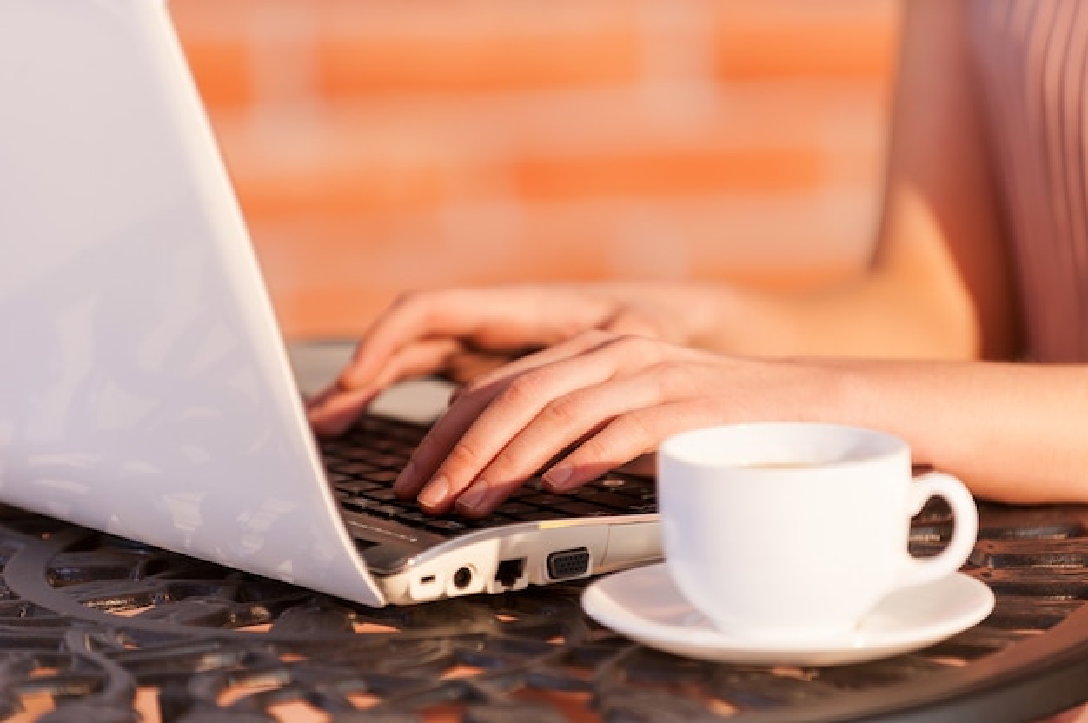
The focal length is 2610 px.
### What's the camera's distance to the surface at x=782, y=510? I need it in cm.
89.4 centimetres

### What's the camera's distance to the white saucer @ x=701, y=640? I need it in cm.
89.6 centimetres

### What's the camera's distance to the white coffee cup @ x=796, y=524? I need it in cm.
89.5 centimetres

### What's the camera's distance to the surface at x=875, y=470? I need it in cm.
89.8 centimetres

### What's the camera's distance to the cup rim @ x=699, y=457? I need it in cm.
94.6 centimetres

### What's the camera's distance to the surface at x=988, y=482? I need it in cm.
113.0 centimetres

